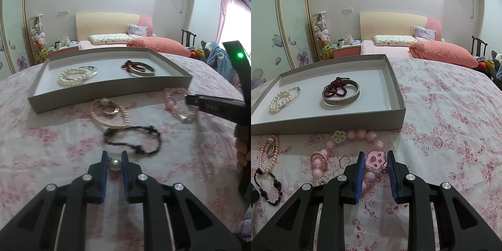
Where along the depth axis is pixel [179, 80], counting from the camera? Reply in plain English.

That's 217 millimeters.

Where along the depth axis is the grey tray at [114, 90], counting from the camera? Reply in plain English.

That's 184 millimeters.

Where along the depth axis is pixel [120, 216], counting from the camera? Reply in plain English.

That's 89 millimeters.

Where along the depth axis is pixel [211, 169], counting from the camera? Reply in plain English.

That's 127 millimeters.

